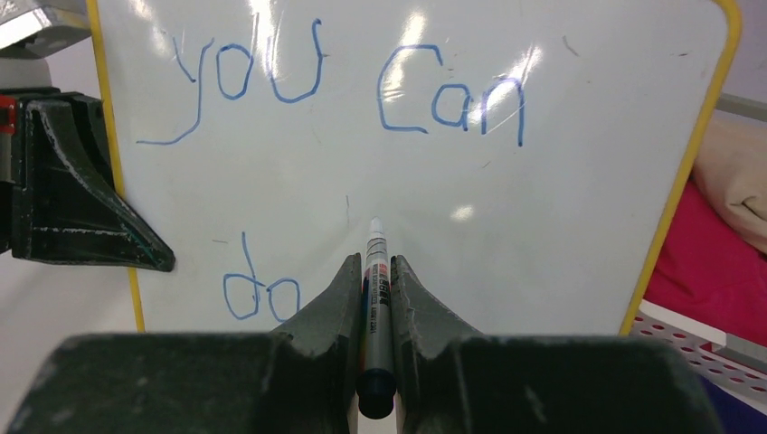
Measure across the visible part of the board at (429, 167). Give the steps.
Physical size: about 35.6 cm
Opposite edges: (114, 167), (689, 167)
Apparent size = 689 - 114 = 575 px
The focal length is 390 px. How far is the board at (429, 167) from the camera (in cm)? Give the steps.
Depth = focal length * physical size / apparent size = 390 * 35.6 / 575 = 24.1 cm
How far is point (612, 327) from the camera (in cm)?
25.5
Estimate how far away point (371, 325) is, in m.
0.11
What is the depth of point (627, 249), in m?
0.24
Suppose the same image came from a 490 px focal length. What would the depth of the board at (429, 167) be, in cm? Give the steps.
Depth = focal length * physical size / apparent size = 490 * 35.6 / 575 = 30.3 cm
